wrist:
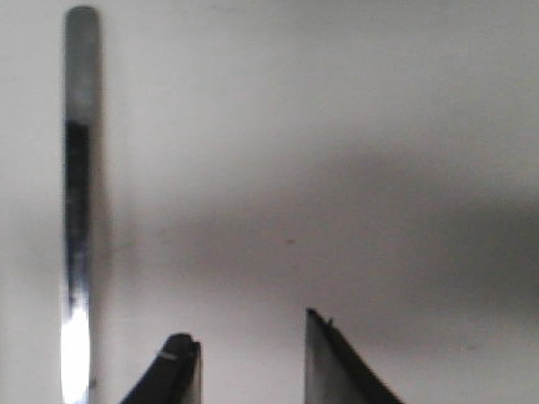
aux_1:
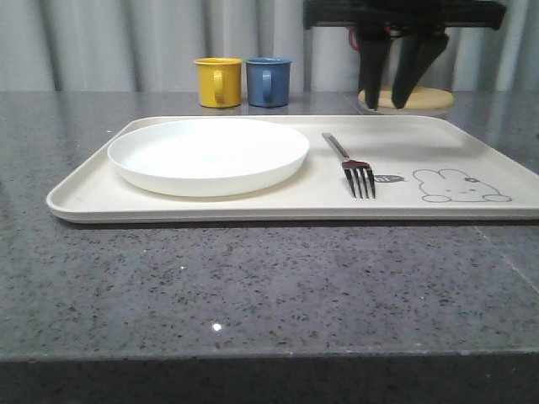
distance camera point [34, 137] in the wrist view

170 mm.

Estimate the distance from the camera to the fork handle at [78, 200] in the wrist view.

170 mm.

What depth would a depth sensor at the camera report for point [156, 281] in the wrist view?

176 mm.

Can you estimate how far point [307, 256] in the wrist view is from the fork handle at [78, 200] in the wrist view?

67 mm.

